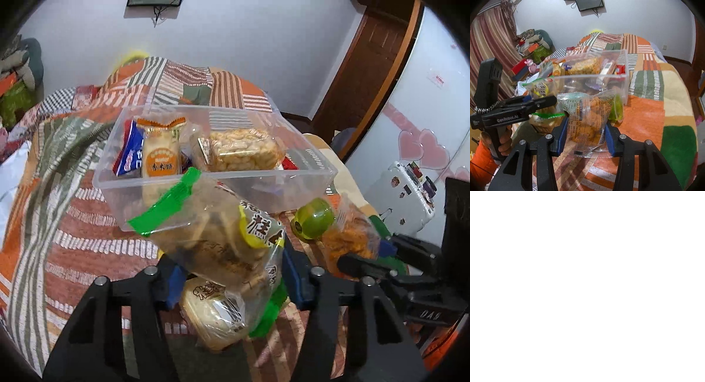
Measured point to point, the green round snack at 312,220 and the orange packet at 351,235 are 3 in apart.
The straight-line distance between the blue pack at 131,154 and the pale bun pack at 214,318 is 7 in.
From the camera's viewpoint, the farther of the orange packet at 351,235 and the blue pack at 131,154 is the blue pack.
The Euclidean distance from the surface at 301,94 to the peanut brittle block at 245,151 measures 83 in.
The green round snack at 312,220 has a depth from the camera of 7 in.
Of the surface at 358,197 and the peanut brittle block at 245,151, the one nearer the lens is the peanut brittle block at 245,151.
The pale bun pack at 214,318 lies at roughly 3 in from the camera.
